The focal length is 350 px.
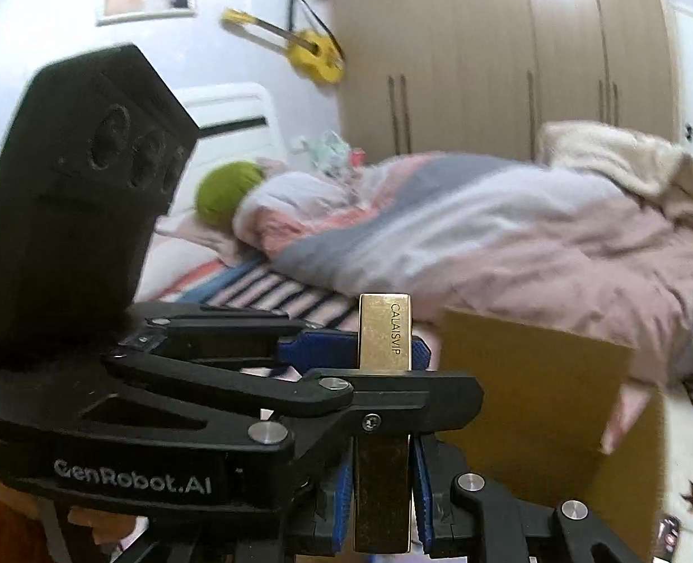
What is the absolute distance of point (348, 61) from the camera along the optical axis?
6.594 ft

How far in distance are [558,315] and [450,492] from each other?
37.6cm

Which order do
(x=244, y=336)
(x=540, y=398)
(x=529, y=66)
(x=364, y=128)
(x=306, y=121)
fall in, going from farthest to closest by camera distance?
(x=364, y=128) → (x=306, y=121) → (x=529, y=66) → (x=540, y=398) → (x=244, y=336)

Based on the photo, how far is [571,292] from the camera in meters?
0.365

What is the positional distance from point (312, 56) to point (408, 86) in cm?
62.2

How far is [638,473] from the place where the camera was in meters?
0.092

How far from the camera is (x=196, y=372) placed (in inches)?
2.92

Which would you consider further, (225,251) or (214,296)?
(225,251)

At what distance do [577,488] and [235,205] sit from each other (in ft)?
3.095

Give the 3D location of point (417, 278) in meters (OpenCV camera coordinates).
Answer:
(0.101, -0.004, 0.487)

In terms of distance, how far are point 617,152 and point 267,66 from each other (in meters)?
1.736

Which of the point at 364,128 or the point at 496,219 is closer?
the point at 496,219

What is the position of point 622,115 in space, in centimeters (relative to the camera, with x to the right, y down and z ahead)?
(145.6, -99.2, 127.7)

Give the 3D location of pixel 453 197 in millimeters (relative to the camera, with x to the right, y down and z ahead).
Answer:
(173, -143, 540)

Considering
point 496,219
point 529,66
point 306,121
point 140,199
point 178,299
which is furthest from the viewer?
point 306,121

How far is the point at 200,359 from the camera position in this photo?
120 millimetres

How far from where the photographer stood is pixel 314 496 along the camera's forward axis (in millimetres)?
65

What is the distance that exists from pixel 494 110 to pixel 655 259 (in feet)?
5.418

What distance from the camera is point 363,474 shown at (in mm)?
92

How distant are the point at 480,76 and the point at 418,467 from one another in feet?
7.030

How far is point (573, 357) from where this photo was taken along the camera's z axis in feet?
0.553

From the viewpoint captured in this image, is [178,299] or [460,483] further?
[178,299]

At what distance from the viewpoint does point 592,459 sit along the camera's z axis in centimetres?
15.7
